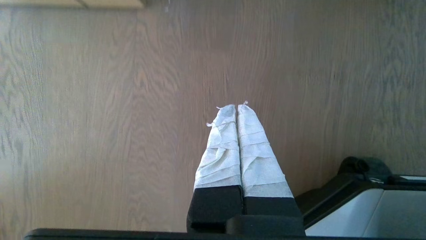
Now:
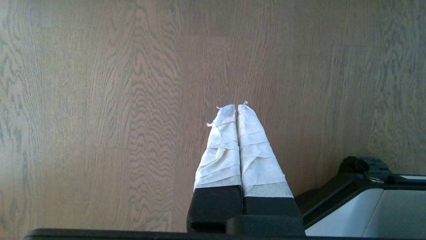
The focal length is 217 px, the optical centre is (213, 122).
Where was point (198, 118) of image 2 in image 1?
[198, 131]
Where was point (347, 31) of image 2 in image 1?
[347, 47]
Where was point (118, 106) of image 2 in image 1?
[118, 119]
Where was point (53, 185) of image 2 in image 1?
[53, 196]
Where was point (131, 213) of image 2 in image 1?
[131, 225]
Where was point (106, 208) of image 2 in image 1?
[106, 220]
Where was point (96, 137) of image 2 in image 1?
[96, 150]
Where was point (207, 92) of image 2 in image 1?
[207, 106]
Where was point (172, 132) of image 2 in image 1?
[172, 146]
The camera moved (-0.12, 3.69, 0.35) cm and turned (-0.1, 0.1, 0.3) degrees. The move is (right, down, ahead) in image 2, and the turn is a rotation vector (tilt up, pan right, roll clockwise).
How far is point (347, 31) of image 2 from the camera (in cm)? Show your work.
Match in image 1: (347, 47)
Lens distortion: small
Corrected for the turn = (347, 47) rotated by (0.1, -0.1, -0.3) degrees = (346, 46)
Parallax in y = 46 − 31 = 15 px
Pixels from centre = 46 − 122 = -76 px
Depth = (focal length × move down − pixels from centre × move ahead) ÷ parallax = (217 × 3.69 − (-76) × 0.35) ÷ 15 = (800.73 − (-26.6)) ÷ 15 = 827.33 ÷ 15 = 55.2 cm
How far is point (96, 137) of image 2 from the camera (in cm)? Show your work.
Match in image 1: (96, 150)
Lens distortion: small
Corrected for the turn = (96, 150) rotated by (0.1, -0.1, -0.3) degrees = (96, 150)
Parallax in y = 150 − 137 = 13 px
Pixels from centre = 150 − 122 = 28 px
Depth = (focal length × move down − pixels from centre × move ahead) ÷ parallax = (217 × 3.69 − 28 × 0.35) ÷ 13 = (800.73 − 9.8) ÷ 13 = 790.93 ÷ 13 = 60.8 cm
